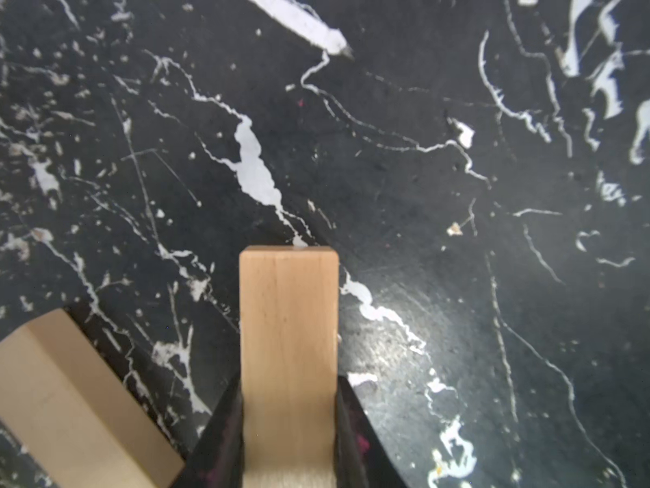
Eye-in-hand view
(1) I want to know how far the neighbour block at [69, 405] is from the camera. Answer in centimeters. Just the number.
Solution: 7.6
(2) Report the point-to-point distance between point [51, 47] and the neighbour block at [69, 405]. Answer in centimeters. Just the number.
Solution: 10.4
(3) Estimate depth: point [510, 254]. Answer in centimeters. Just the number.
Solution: 10.5
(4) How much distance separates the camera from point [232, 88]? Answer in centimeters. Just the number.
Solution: 8.4
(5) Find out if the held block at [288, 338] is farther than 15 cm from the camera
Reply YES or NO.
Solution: NO.
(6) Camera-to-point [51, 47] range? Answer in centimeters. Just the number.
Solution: 7.5
